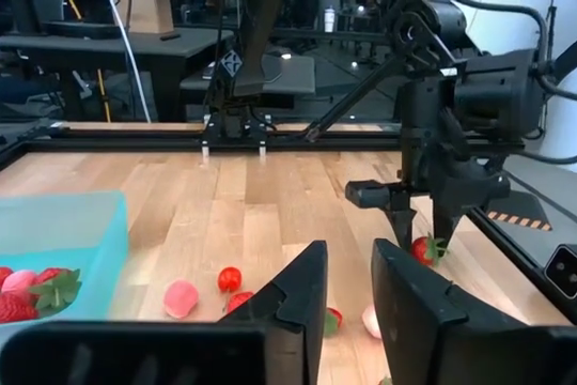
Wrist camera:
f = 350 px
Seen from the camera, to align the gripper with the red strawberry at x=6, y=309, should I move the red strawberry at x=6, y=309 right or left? right
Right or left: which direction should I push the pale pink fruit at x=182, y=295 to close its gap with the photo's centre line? right
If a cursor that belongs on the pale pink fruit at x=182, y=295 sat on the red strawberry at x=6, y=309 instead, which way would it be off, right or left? left
